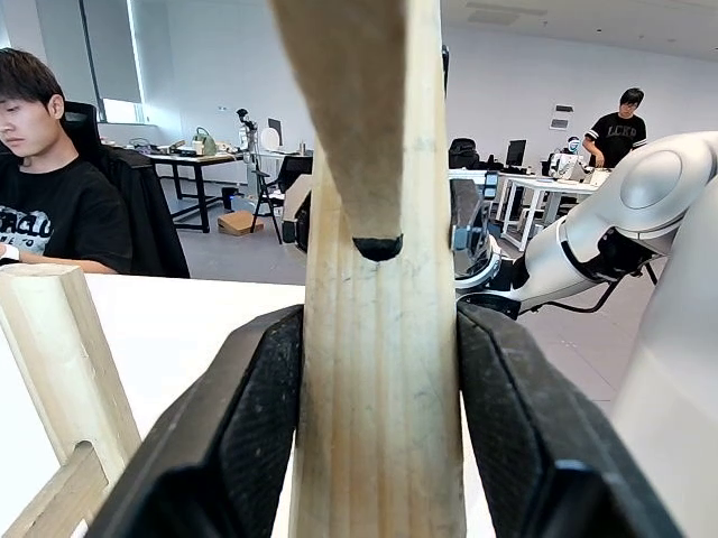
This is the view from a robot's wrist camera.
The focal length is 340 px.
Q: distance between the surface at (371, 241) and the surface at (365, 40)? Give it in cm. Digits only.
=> 4.7
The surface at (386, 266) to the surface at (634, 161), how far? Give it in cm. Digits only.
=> 32.1
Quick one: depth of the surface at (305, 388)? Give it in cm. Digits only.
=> 8.5
